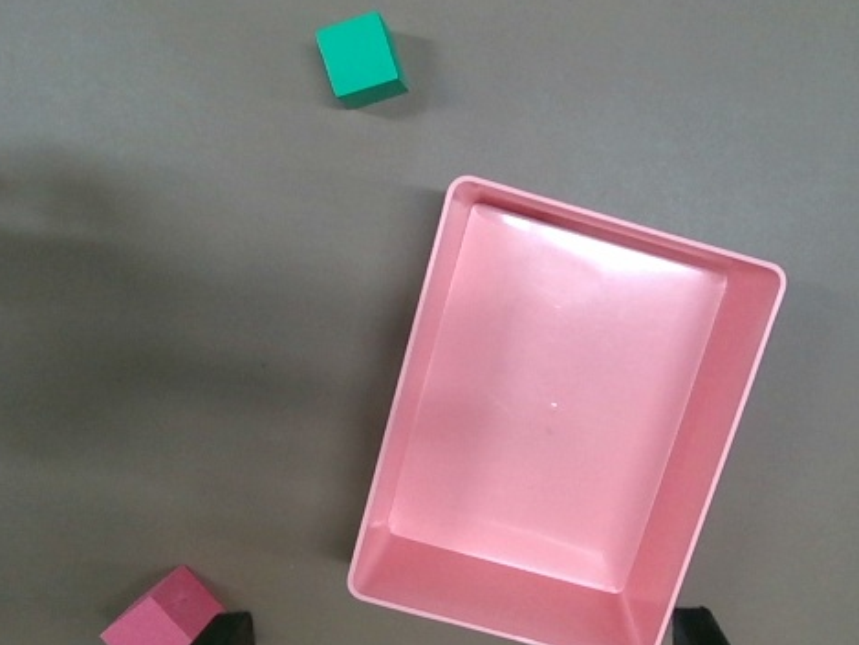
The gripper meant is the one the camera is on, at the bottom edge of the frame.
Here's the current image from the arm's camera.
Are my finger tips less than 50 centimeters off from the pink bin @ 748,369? Yes
